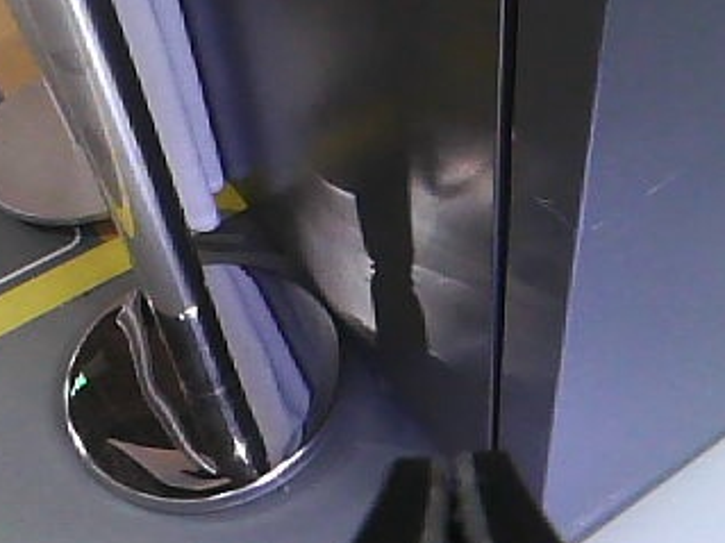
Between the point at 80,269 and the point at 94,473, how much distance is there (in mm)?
282

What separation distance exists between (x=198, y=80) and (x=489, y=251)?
0.574m

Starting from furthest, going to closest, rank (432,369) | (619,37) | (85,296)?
(85,296), (432,369), (619,37)

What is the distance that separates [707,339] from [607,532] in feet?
1.007

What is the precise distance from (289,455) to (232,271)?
0.250 metres

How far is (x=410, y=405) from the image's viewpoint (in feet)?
3.976

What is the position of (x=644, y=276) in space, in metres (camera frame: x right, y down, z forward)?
(0.194, 0.003, 0.767)

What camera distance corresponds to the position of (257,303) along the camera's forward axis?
130.8cm

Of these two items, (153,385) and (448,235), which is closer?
(448,235)

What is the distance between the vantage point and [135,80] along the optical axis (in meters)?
0.908

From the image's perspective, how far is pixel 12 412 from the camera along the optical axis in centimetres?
130.0

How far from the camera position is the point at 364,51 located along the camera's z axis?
80.1cm

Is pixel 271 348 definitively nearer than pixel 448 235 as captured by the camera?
No

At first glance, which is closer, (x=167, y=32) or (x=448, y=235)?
(x=448, y=235)

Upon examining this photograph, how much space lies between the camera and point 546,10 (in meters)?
0.572

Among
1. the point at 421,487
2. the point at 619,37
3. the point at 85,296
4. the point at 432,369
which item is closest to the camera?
the point at 421,487

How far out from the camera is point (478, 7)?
2.054 ft

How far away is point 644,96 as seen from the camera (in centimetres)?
60.7

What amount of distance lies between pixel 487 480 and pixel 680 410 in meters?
0.963

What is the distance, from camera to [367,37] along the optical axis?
0.785m

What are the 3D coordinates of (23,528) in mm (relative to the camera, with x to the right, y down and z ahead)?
(-349, 266, 1220)

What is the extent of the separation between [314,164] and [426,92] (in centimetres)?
32.7

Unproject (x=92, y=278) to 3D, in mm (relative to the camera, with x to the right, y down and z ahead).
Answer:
(-323, 7, 1391)
